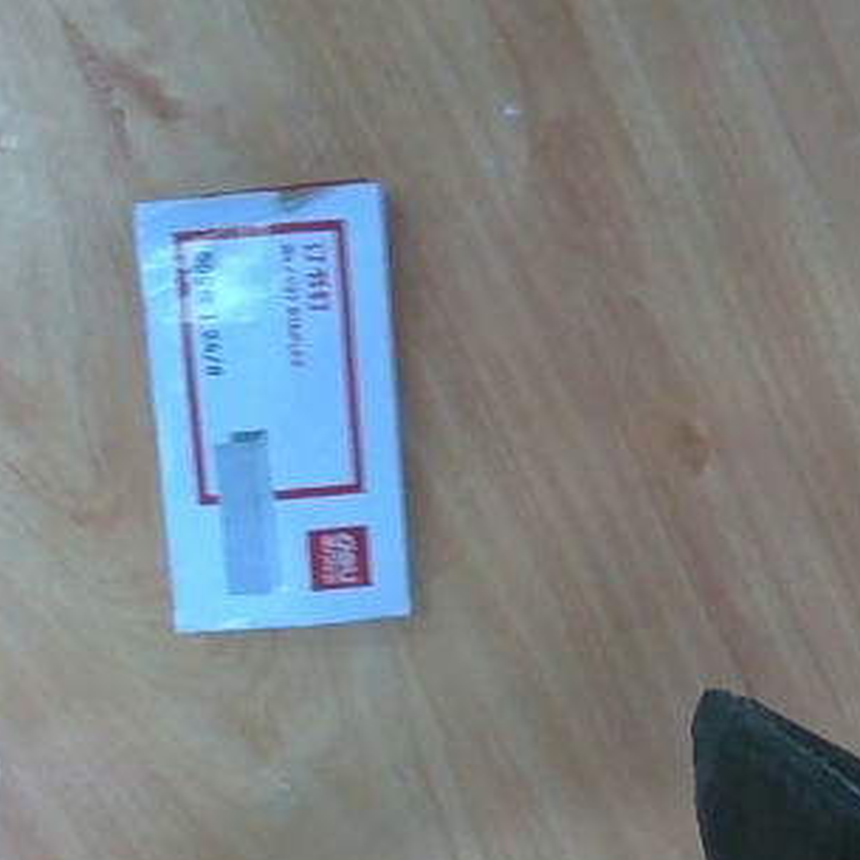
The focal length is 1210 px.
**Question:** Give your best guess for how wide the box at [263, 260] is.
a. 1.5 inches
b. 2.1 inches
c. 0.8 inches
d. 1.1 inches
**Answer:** a

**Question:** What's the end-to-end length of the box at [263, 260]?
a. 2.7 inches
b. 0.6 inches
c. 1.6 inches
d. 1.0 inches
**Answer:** a

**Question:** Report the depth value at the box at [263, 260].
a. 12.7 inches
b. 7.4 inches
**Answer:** b

